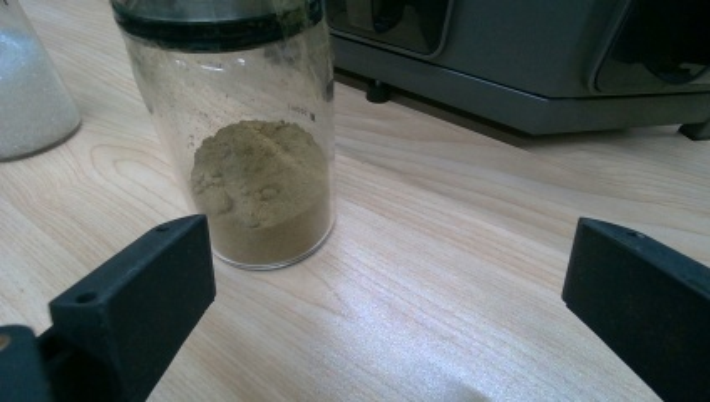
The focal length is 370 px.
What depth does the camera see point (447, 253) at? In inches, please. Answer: Roughly 7.0 in from the viewpoint.
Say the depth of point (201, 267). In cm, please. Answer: Around 8.7 cm.
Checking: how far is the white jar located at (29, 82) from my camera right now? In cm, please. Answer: Maybe 21.7 cm.
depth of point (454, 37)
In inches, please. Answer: Point (454, 37) sits about 8.8 in away.
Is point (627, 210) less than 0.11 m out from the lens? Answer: no
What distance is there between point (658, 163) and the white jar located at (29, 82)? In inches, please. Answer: That's roughly 15.6 in.
